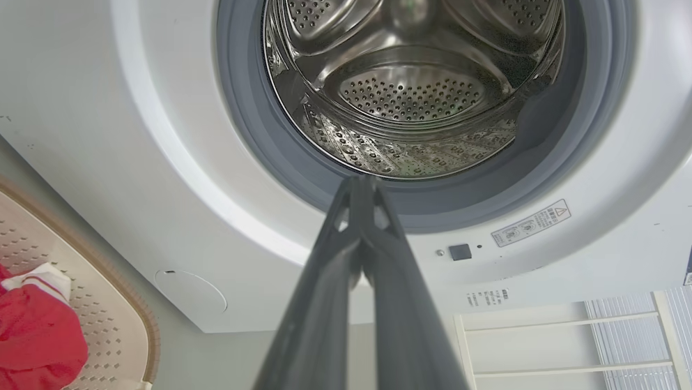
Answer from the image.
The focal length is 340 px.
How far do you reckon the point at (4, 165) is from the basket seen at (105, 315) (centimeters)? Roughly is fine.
About 22 cm, straight-line.
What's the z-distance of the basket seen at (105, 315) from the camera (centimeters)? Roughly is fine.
It's roughly 40 cm from the lens.
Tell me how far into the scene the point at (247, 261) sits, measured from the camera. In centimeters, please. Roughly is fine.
Somewhere near 45 cm.
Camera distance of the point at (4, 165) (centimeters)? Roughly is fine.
Looks like 42 cm.
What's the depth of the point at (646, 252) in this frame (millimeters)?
It's 325 mm away.
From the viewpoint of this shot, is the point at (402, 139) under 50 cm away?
no
